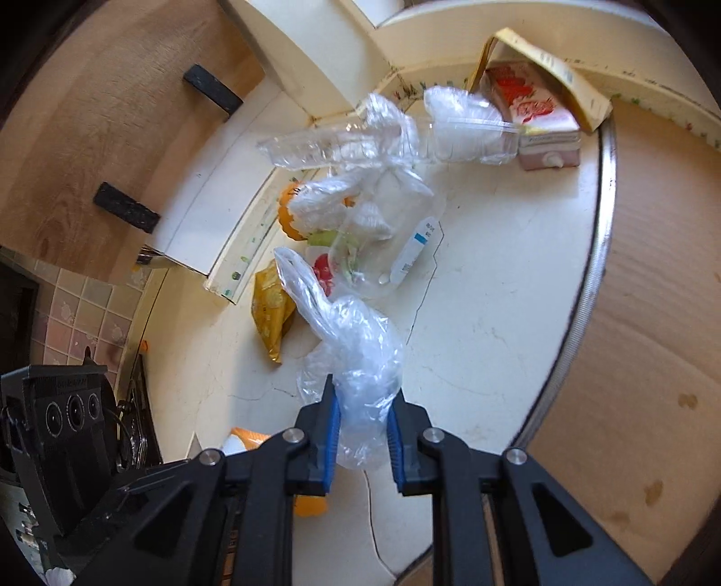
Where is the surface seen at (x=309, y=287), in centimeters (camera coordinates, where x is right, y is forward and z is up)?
(-2.3, 12.3, 0.9)

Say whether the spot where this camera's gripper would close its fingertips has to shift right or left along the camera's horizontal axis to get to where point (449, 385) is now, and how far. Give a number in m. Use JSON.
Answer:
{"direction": "right", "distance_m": 0.053}

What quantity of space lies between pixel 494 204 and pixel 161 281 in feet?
2.73

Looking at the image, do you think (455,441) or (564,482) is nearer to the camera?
(455,441)

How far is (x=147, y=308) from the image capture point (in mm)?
640

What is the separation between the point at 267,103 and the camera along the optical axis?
0.881ft

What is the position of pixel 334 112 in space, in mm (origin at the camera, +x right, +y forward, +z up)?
(-35, 294, 256)

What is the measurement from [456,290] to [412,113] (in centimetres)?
24.7

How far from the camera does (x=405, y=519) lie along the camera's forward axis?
138 millimetres

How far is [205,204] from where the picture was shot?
0.28 metres

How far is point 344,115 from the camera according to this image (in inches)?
11.29

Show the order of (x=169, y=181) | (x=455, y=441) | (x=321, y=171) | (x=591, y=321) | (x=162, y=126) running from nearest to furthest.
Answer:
(x=455, y=441)
(x=591, y=321)
(x=162, y=126)
(x=169, y=181)
(x=321, y=171)

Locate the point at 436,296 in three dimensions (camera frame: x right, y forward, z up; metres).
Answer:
(0.052, 0.184, 0.008)

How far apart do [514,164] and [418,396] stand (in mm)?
197

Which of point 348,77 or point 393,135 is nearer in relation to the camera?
point 393,135

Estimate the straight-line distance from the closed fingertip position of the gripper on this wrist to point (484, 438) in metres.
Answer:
0.08

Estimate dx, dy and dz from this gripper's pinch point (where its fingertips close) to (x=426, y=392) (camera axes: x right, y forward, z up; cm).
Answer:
(4.0, 3.6, -1.6)

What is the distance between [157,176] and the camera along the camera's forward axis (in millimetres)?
196

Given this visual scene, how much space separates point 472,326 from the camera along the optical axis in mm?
163

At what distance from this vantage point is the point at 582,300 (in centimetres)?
12.4

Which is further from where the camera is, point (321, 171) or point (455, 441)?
point (321, 171)

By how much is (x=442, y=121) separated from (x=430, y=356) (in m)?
0.16

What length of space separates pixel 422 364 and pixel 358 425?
84 mm

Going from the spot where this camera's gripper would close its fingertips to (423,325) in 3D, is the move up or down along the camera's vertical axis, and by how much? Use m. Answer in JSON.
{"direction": "up", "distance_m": 0.025}

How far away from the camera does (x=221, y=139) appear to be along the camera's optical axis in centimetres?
25.0

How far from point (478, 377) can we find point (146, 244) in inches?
13.42

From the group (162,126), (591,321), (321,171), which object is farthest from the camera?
(321,171)
